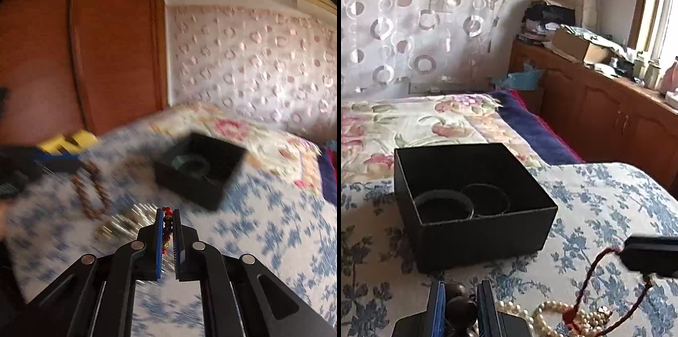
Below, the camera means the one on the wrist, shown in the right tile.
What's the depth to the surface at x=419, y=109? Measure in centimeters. Roughly 131.0 centimeters.
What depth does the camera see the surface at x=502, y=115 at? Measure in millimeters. Roughly 1439 millimeters.
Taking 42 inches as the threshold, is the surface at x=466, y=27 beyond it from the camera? Yep.
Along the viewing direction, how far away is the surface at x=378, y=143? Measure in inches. Roughly 40.0 inches.
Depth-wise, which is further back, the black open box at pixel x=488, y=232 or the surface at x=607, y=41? The surface at x=607, y=41.
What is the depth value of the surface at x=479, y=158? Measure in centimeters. Roughly 36.9 centimeters.
